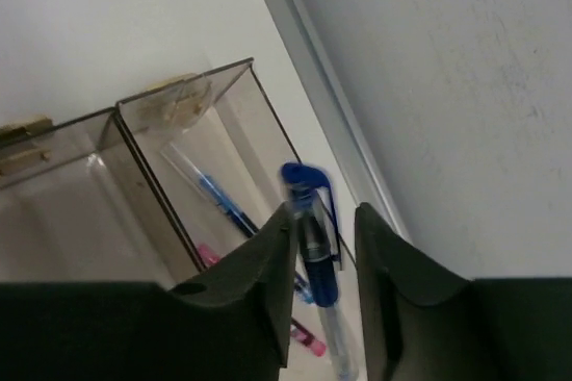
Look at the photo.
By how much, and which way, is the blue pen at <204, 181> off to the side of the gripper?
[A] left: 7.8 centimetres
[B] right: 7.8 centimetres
A
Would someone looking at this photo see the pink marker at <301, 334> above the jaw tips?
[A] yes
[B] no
B
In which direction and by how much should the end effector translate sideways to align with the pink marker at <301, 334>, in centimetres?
Left: 1.8 centimetres
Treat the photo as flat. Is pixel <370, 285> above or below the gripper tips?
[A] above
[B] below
B
